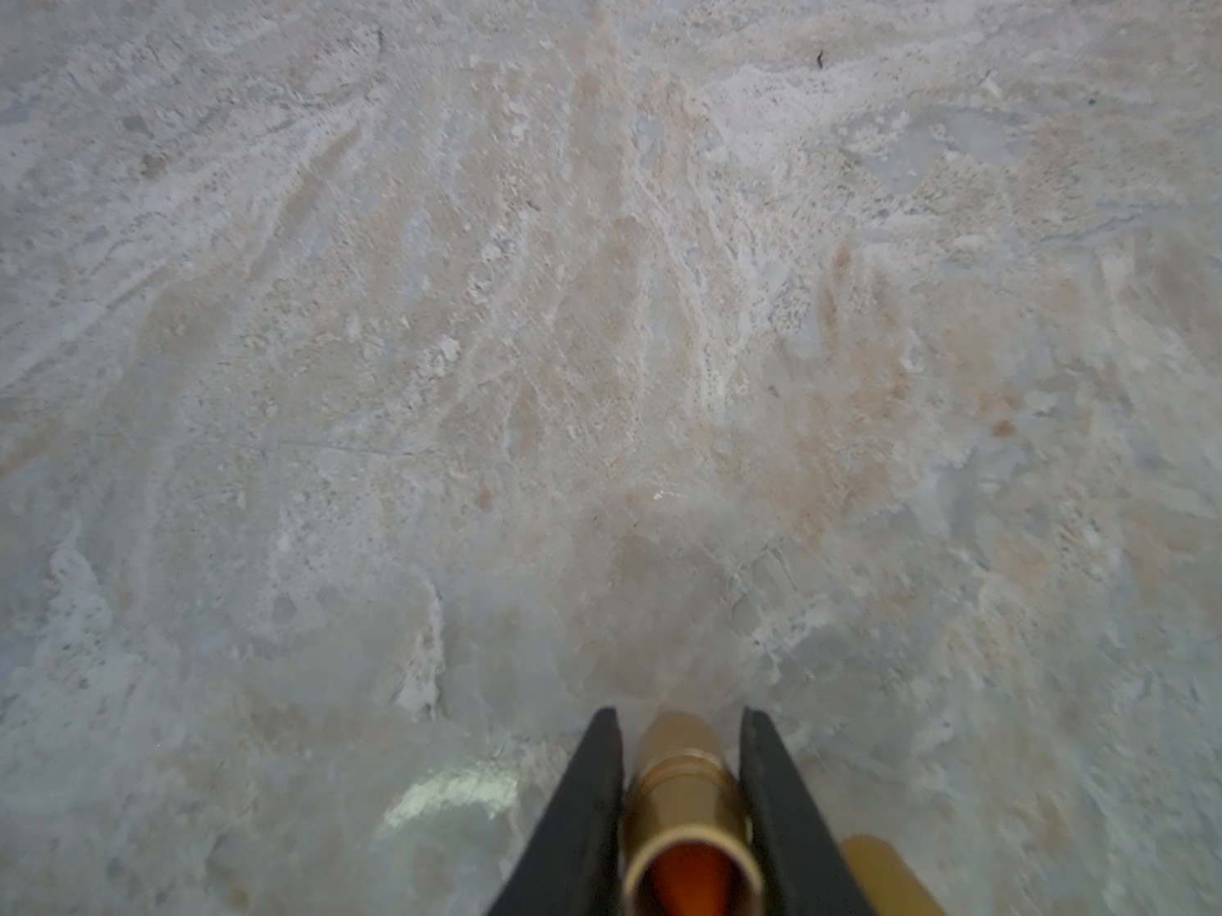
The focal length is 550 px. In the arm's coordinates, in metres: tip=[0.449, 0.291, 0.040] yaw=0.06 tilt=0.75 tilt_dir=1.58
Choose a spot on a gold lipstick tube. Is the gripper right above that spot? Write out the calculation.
Gold lipstick tube: pixel (685, 792)
Where the gripper would land: (693, 738)
Offset right in the picture ≈ -0.002 m
Offset up in the picture ≈ -0.001 m
Picture right, in the arm's axes = (cos(yaw), sin(yaw)) = (cos(0.06), sin(0.06)) = (0.998, 0.060)
Picture up, in the arm's axes = (-sin(yaw), cos(yaw)) = (-0.060, 0.998)
Move = offset right × picture right + offset up × picture up = -0.002 × (0.998, 0.060) + (-0.001) × (-0.060, 0.998) = (-0.002, -0.001) m
Target = tip + move = (0.449, 0.291) + (-0.002, -0.001) = (0.447, 0.290) m
Distance to move = √((-0.002)² + (-0.001)²) = 0.002 m
Lined up (within 0.02 m)? 0.002 < 0.02, so yes
